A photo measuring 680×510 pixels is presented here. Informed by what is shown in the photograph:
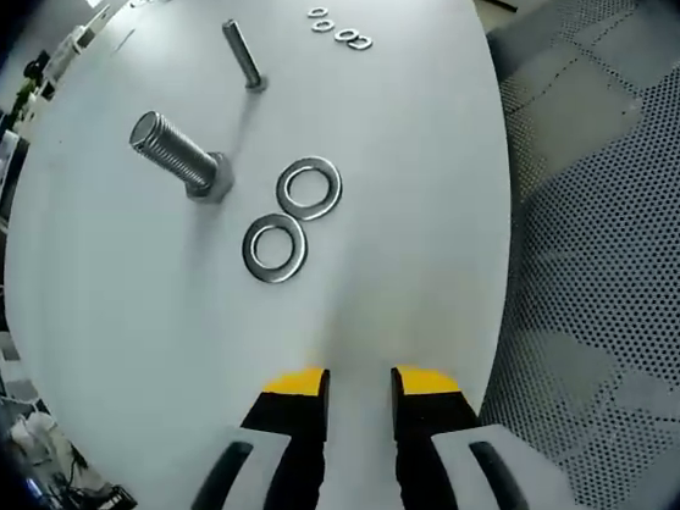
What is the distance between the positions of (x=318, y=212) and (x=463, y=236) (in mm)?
79

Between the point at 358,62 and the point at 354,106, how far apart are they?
0.148 feet

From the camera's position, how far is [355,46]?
5.85 inches

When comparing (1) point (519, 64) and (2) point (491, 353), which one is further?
(1) point (519, 64)

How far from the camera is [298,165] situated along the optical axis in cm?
14.0

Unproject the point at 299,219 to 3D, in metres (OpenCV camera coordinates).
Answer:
(-0.022, -0.019, 0.136)

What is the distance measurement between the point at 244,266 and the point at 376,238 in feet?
0.240

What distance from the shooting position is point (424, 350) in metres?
0.123

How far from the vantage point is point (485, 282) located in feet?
0.406

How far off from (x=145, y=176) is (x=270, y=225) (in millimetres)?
123

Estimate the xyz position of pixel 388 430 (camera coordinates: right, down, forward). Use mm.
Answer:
(26, 99, 120)

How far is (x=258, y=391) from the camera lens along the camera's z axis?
128mm

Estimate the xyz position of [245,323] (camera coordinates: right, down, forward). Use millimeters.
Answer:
(-52, 38, 133)

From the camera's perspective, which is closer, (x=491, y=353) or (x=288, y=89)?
(x=491, y=353)

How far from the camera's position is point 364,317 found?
0.128 m

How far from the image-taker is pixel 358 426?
12.1cm

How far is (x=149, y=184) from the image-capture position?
5.92 inches

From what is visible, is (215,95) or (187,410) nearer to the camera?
(187,410)

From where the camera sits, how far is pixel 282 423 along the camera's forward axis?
0.225ft

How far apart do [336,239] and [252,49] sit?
18.4 cm

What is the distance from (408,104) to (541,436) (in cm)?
22.4
